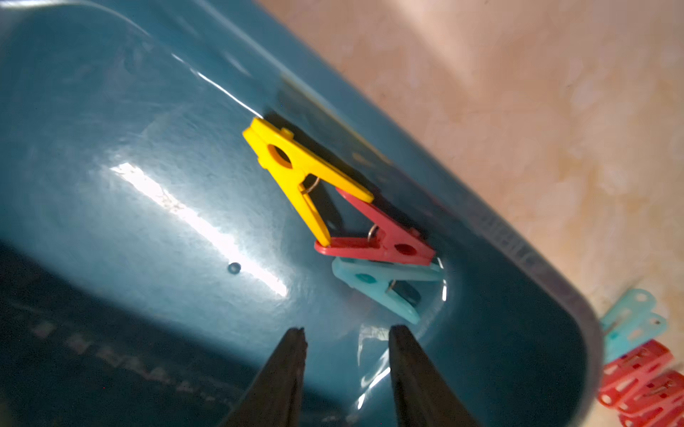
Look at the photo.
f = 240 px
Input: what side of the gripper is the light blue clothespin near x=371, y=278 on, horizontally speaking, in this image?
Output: right
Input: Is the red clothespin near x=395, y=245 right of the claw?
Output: Yep.
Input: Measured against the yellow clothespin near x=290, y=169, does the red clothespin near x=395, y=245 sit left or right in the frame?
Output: right
